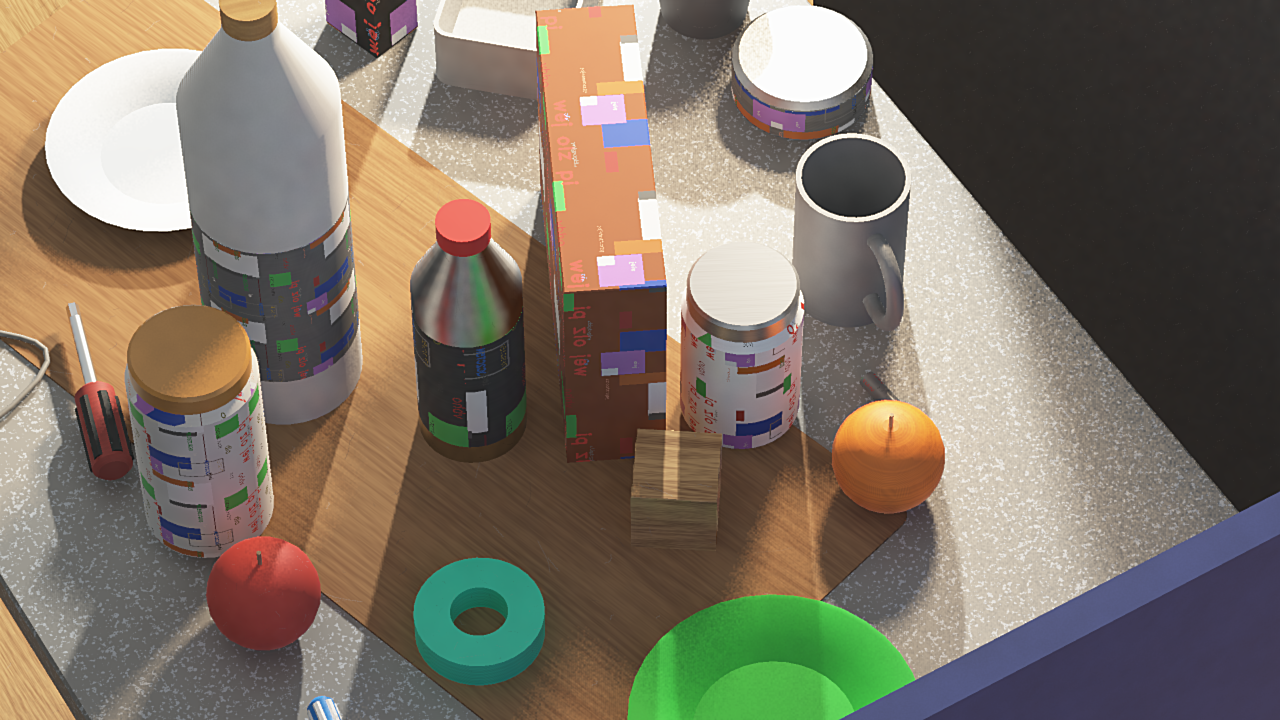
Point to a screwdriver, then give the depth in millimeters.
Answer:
(99,413), 2427 millimeters

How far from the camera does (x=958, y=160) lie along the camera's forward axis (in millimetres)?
2931

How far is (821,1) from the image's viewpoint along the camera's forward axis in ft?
9.919

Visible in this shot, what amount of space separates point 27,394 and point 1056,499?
0.591 meters

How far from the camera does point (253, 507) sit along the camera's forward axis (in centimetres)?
237.3

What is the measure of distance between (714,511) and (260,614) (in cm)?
25.7

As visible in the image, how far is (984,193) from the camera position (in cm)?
291.6

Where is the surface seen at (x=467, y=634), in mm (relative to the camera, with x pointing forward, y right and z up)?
(2341, -94, -150)

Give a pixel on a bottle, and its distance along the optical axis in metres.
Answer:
(273, 207), 2.299 metres

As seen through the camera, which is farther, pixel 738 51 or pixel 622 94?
pixel 738 51

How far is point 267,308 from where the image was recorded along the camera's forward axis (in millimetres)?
2367

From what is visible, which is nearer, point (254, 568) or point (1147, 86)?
point (254, 568)

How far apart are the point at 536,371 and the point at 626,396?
0.331 feet

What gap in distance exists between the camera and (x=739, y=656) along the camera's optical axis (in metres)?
2.347

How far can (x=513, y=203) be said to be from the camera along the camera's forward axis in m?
2.555

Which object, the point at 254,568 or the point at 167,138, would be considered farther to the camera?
the point at 167,138

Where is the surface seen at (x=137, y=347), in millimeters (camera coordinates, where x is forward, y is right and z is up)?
(2299, -269, 7)

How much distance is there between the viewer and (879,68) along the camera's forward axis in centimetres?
298.3

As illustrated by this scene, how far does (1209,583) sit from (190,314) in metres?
0.600
